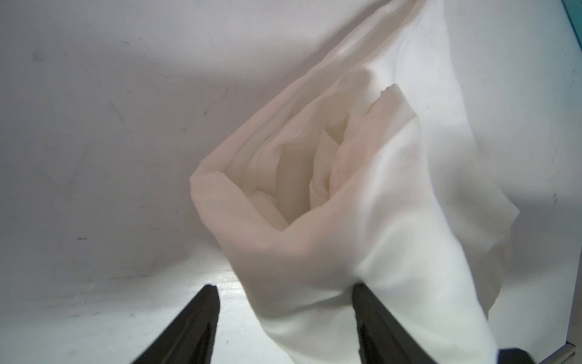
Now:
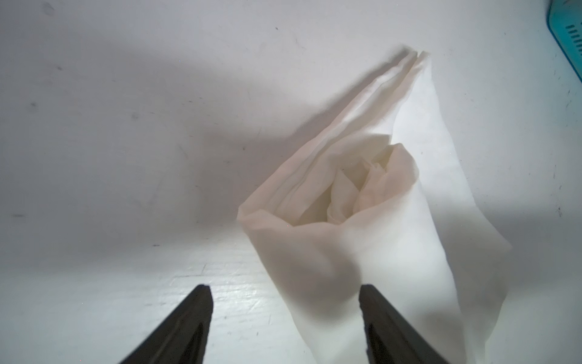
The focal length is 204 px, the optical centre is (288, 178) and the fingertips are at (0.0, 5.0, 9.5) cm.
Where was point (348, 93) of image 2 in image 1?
[341, 30]
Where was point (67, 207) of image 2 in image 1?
out of view
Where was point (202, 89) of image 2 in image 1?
[143, 25]
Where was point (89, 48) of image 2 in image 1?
out of view
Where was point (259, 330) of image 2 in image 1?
[229, 337]
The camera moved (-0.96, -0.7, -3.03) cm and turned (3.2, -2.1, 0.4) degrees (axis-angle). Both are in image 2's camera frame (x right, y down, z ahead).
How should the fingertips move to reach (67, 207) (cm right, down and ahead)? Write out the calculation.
Same point in image 1: out of view, so can't triangulate
Depth ≈ 10.9 cm
Right of the camera ≈ -11.9 cm
Down from the camera ≈ 1.4 cm
Offset = (right, down, depth) − fingertips = (-11.9, 1.4, 10.9) − (0.0, 5.0, 9.5) = (-11.9, -3.6, 1.4) cm
Between the fingers? no
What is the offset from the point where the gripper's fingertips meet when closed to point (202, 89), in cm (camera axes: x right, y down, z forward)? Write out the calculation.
Same point in image 1: (143, 25)
Lens distortion: small
With the camera's turn undone = (143, 25) rotated by (-3.2, 2.1, -0.4) degrees = (158, 46)
Shift in x = 158 − 202 = -44 px
Pixels from centre = 158 − 288 = -130 px
Depth = (focal length × move right − pixels from centre × move ahead) / shift = (204 × (-0.96) − (-130) × (-3.03)) / (-44) = (-195.84 − 393.9) / (-44) = -589.74 / (-44) = 13.4 cm
Right of the camera ≈ -5.6 cm
Down from the camera ≈ -5.5 cm
Offset = (right, down, depth) − fingertips = (-5.6, -5.5, 13.4) − (0.0, 5.0, 9.5) = (-5.6, -10.5, 3.9) cm
Between the fingers? no
